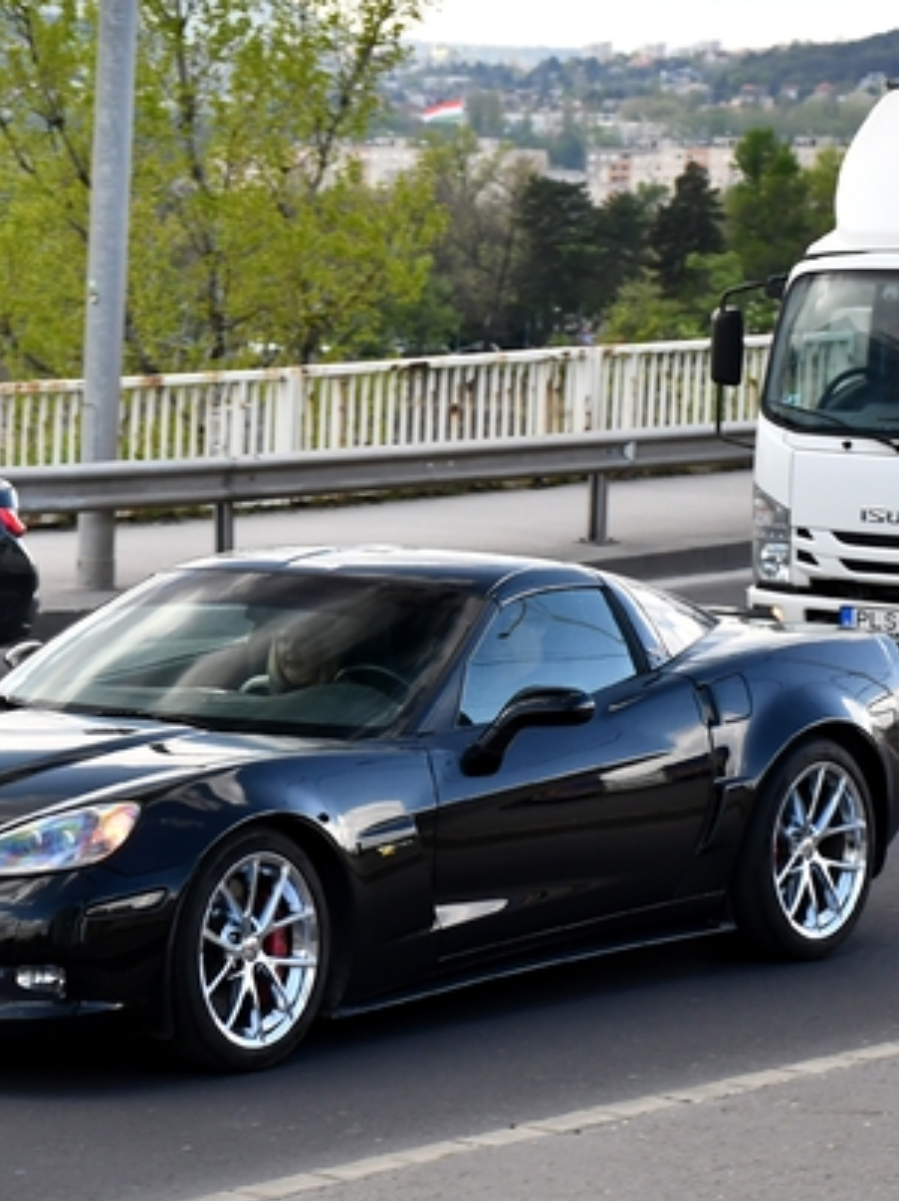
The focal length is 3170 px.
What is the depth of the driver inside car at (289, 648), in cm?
847.7
